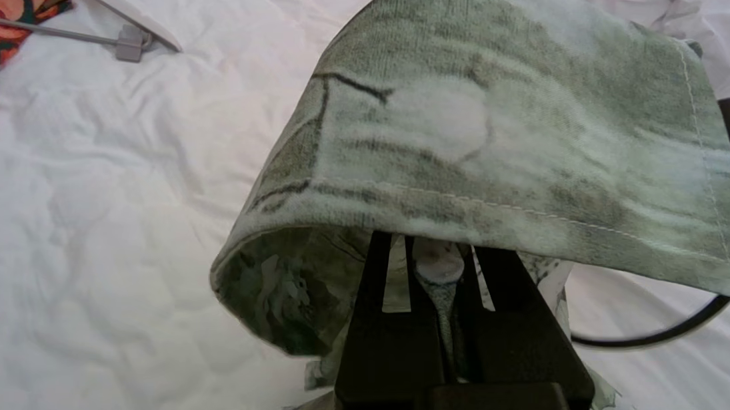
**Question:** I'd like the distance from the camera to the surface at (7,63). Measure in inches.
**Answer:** 21.7

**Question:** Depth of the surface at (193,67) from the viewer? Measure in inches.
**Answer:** 22.6

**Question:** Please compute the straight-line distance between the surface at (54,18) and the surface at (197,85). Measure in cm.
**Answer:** 24.3

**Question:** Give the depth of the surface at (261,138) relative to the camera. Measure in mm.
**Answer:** 507

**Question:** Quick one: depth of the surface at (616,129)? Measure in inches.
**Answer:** 3.7

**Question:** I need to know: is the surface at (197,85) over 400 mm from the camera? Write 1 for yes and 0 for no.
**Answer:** 1

